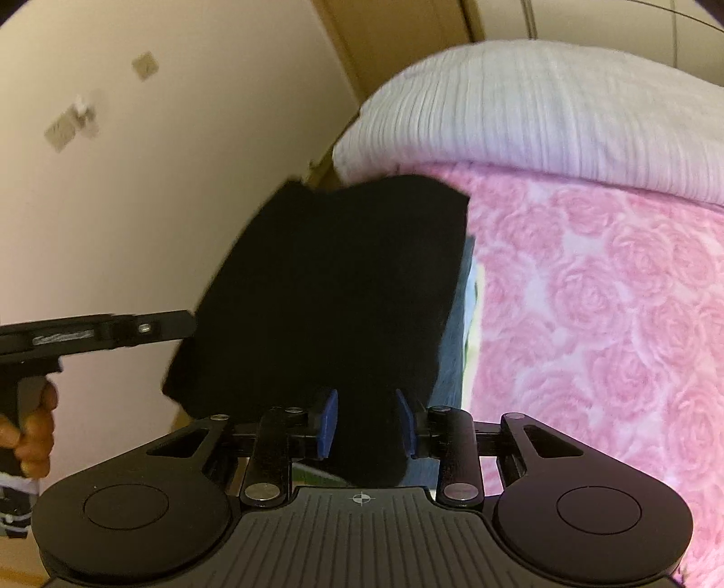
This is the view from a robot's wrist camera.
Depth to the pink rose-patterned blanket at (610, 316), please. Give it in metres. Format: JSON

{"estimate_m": 0.37}

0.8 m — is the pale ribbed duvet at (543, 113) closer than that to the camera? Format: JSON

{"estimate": true}

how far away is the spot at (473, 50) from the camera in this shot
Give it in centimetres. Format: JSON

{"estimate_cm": 65}

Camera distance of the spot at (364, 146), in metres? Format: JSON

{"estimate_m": 0.64}

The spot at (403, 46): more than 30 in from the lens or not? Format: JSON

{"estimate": true}

